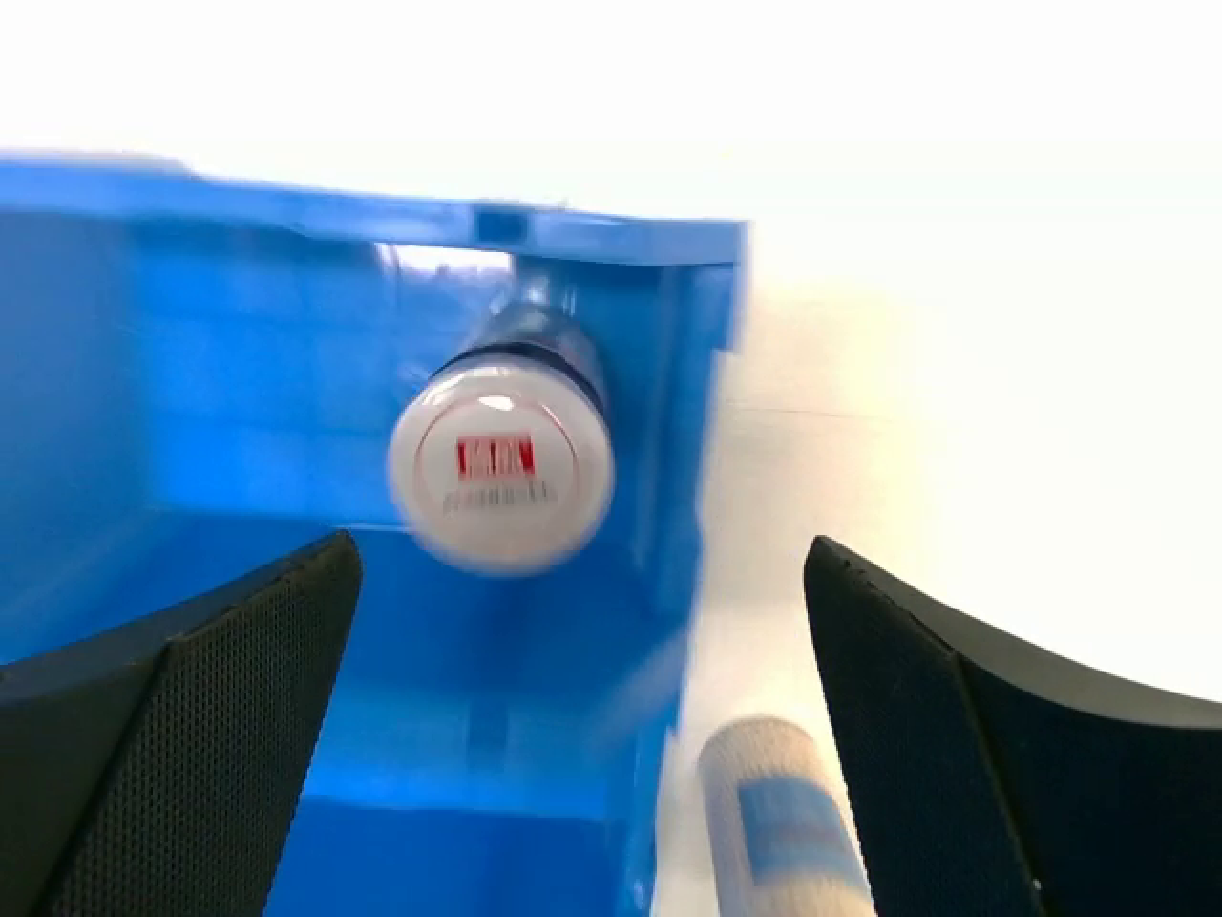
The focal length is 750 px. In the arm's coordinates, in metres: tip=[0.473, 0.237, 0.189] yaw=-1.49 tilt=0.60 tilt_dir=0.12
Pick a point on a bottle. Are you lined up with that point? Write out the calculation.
Bottle: at (503, 467)
Going straight down, the gripper lands at: (598, 448)
Offset right in the image ≈ -0.029 m
Offset up in the image ≈ -0.006 m
Image right, in the arm's axes = (cos(yaw), sin(yaw)) = (cos(-1.49), sin(-1.49)) = (0.081, -0.997)
Image up, in the arm's axes = (-sin(yaw), cos(yaw)) = (0.997, 0.081)
Move = offset right × image right + offset up × image up = -0.029 × (0.081, -0.997) + (-0.006) × (0.997, 0.081) = (-0.008, 0.028) m
New position = tip + move = (0.473, 0.237) + (-0.008, 0.028) = (0.465, 0.265) m
Length of the move = √((-0.008)² + 0.028²) = 0.029 m
Lined up (within 0.02 m)? 0.029 ≥ 0.02, so no
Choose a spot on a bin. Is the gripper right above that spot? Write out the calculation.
Bin: at (218, 344)
Going straight down, the gripper lands at: (598, 448)
Offset right in the image ≈ -0.164 m
Offset up in the image ≈ 0.018 m
Image right, in the arm's axes = (cos(yaw), sin(yaw)) = (cos(-1.49), sin(-1.49)) = (0.081, -0.997)
Image up, in the arm's axes = (-sin(yaw), cos(yaw)) = (0.997, 0.081)
Move = offset right × image right + offset up × image up = -0.164 × (0.081, -0.997) + 0.018 × (0.997, 0.081) = (0.005, 0.165) m
New position = tip + move = (0.473, 0.237) + (0.005, 0.165) = (0.478, 0.402) m
Length of the move = √(0.005² + 0.165²) = 0.165 m
Lined up (within 0.02 m)? 0.165 ≥ 0.02, so no
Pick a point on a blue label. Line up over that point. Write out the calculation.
Blue label: at (795, 831)
Going straight down, the gripper lands at: (598, 448)
Offset right in the image ≈ 0.077 m
Offset up in the image ≈ -0.164 m
Image right, in the arm's axes = (cos(yaw), sin(yaw)) = (cos(-1.49), sin(-1.49)) = (0.081, -0.997)
Image up, in the arm's axes = (-sin(yaw), cos(yaw)) = (0.997, 0.081)
Move = offset right × image right + offset up × image up = 0.077 × (0.081, -0.997) + (-0.164) × (0.997, 0.081) = (-0.157, -0.090) m
New position = tip + move = (0.473, 0.237) + (-0.157, -0.090) = (0.316, 0.147) m
Length of the move = √((-0.157)² + (-0.090)²) = 0.181 m
Lined up before the move (within 0.02 m)? 0.181 ≥ 0.02, so no
